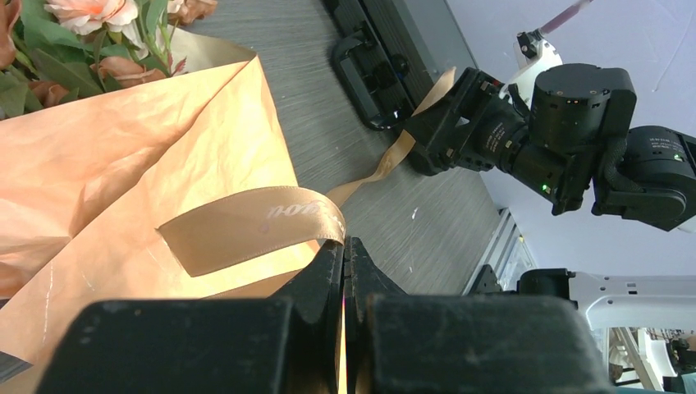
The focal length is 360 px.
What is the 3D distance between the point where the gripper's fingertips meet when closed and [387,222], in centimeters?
34.1

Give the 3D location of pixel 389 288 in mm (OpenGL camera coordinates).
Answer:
(10, -22, -87)

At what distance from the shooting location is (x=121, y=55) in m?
0.247

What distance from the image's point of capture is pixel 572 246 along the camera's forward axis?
754mm

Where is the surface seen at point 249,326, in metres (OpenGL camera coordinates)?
(-0.009, -0.012, -0.032)

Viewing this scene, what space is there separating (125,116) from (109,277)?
92mm

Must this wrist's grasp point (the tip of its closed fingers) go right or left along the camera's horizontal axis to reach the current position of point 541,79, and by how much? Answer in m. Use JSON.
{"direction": "right", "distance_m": 0.161}

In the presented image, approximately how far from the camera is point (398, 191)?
523 mm

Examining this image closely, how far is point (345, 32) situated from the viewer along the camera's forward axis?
1.708ft

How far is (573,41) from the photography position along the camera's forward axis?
60.6 centimetres

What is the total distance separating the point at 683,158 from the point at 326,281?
35.0 centimetres

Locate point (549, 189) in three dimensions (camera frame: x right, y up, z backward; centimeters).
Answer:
(18.6, 0.8, -32.6)

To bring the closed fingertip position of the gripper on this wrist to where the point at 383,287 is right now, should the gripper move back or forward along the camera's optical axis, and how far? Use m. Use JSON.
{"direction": "back", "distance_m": 0.062}

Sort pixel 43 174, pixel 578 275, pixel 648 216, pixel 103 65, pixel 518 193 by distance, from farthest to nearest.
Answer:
pixel 518 193, pixel 578 275, pixel 648 216, pixel 103 65, pixel 43 174

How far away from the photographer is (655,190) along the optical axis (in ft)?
0.928

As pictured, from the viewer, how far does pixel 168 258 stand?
0.734ft

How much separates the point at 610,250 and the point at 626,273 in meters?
0.059

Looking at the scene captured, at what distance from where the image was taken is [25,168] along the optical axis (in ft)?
0.540

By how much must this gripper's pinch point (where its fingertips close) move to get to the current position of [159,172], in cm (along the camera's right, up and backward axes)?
(-11.5, 3.4, -7.2)

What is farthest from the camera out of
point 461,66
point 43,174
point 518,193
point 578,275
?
point 518,193

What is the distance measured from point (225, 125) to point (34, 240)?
0.439ft

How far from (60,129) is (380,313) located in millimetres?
209

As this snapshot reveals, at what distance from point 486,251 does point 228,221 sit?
0.617 meters

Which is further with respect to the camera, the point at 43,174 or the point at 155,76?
the point at 155,76

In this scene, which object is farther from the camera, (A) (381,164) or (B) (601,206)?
(A) (381,164)

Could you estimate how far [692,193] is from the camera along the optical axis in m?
0.280

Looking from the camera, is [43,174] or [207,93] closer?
[43,174]
